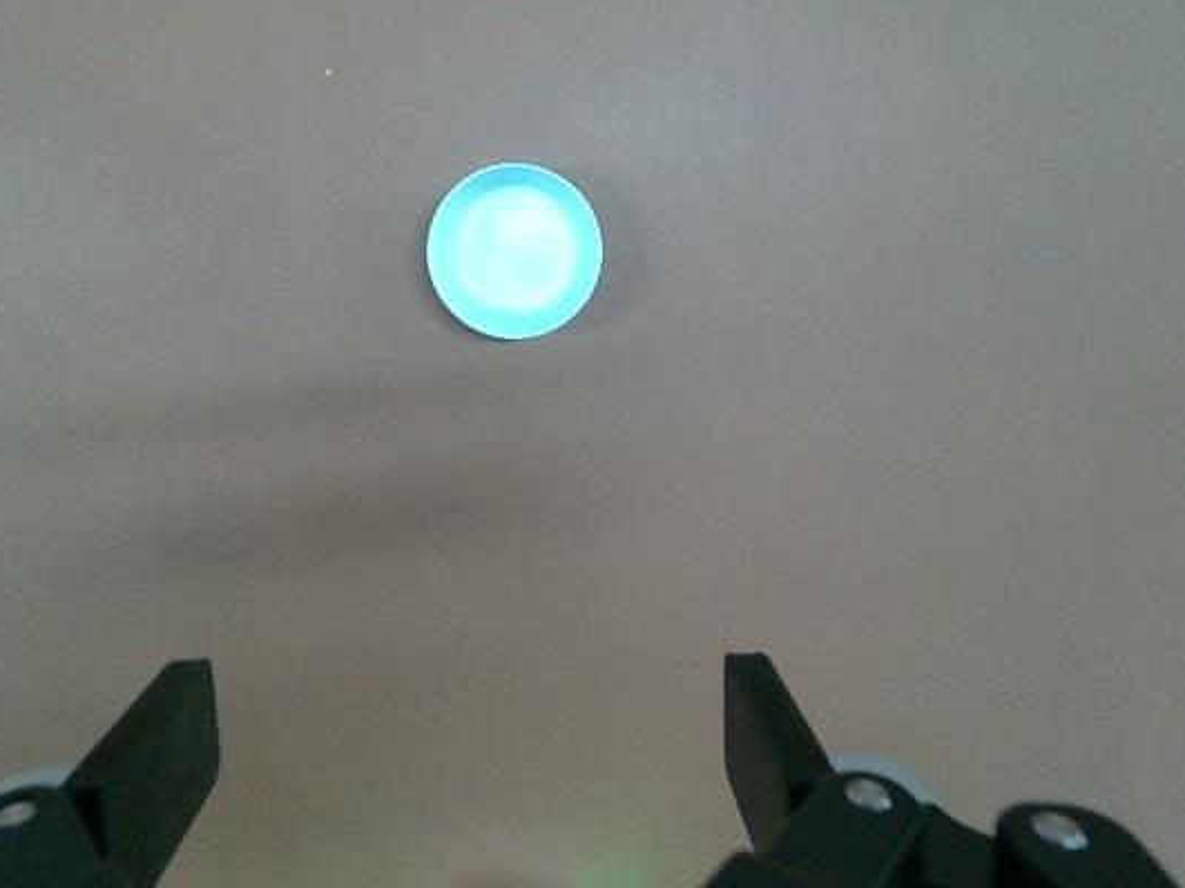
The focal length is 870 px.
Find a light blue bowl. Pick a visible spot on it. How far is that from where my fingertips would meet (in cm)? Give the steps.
Where the fingertips would meet: pixel (471, 670), depth: about 16.4 cm
Light blue bowl: pixel (514, 235), depth: about 62.0 cm
Forward = object depth - fingertip depth = 62.0 - 16.4 = 45.6 cm
Right of the fingertips: about 0.1 cm
Down from the fingertips: about -14.6 cm
Total distance = sqrt(forward^2 + right^2 + down^2) = sqrt(45.6^2 + 0.1^2 + (-14.6)^2) = 47.9 cm
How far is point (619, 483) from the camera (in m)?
0.660
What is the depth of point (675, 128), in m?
0.623
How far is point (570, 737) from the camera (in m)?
0.689
